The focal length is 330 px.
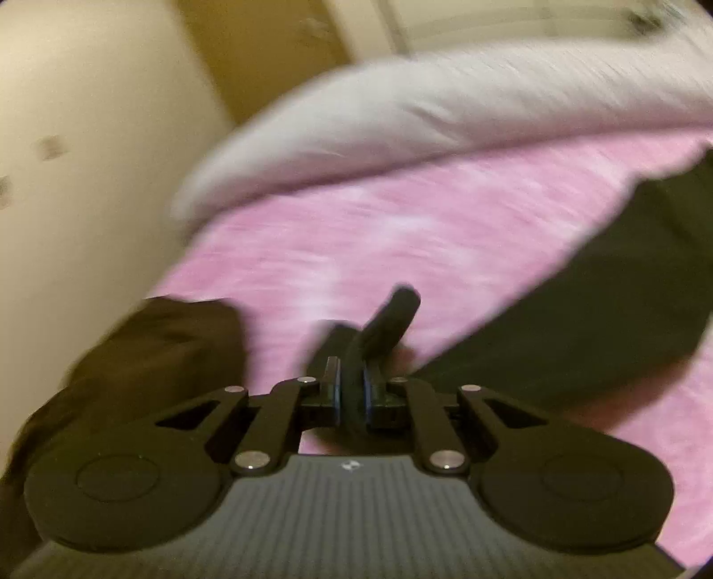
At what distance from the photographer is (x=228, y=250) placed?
44.8 centimetres

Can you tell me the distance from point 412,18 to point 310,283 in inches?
68.09

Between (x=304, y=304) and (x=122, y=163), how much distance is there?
139.3 cm

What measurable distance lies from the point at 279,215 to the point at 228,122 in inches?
68.75

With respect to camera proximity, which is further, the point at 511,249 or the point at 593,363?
the point at 511,249

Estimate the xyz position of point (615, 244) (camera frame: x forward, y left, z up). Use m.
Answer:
(0.213, -0.221, 0.034)

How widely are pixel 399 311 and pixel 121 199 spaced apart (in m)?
1.456

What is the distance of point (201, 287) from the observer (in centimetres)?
39.6

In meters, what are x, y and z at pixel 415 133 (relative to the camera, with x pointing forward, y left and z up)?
(0.440, -0.092, 0.218)

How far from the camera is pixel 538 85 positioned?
0.367m

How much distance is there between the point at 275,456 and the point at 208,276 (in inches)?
15.45

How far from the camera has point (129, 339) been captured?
29.2cm

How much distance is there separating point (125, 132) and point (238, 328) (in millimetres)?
1467

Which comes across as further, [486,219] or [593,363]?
[486,219]

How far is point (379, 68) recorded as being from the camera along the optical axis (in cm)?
56.4

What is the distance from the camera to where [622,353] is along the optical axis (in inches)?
5.76

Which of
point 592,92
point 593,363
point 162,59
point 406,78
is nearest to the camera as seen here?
point 593,363

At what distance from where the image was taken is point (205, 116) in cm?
162.4

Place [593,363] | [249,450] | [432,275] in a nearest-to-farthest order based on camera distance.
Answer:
1. [249,450]
2. [593,363]
3. [432,275]

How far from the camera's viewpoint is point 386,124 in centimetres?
44.6

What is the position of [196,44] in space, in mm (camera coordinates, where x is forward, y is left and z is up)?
(1474, 947, 1471)

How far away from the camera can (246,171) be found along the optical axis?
525 millimetres

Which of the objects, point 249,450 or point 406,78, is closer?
point 249,450
